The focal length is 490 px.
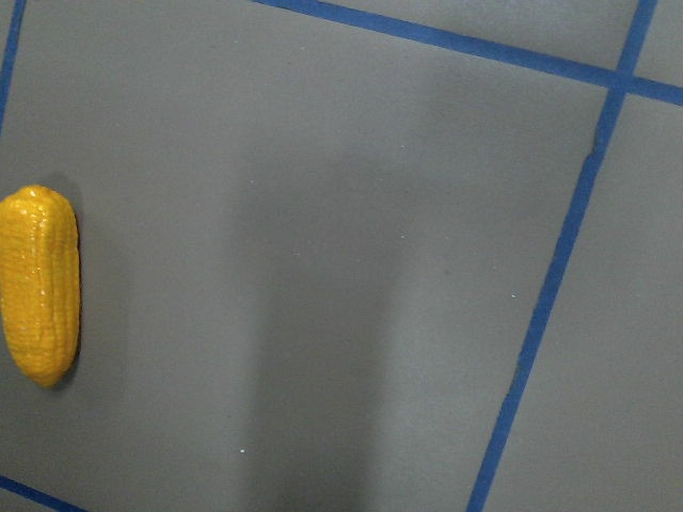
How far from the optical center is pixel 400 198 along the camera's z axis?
12.55 inches

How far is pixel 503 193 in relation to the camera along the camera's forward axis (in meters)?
0.309

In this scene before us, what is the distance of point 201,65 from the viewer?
331 millimetres

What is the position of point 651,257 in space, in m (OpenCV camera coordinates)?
(0.187, 0.002, 0.299)

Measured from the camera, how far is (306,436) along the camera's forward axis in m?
0.344

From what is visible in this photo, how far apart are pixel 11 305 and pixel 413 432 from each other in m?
0.282

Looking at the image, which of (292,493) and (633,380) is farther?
(292,493)

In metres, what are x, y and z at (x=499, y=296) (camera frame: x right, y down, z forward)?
(0.100, 0.027, 0.315)

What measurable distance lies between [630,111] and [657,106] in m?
0.016

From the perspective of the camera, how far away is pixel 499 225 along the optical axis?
31.1cm

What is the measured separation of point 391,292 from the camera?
32.5 cm

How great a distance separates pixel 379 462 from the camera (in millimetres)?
338

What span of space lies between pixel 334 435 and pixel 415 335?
3.58 inches

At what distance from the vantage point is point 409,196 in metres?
0.318

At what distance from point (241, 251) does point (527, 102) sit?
20.7 centimetres

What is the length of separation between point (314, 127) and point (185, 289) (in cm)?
14.4

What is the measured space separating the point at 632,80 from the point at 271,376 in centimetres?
29.5

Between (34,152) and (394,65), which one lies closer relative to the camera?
(394,65)

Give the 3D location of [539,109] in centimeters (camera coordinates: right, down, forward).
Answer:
(12.0, -8.9, 30.1)

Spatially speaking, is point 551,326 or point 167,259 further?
point 167,259

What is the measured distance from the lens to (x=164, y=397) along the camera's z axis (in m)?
0.357
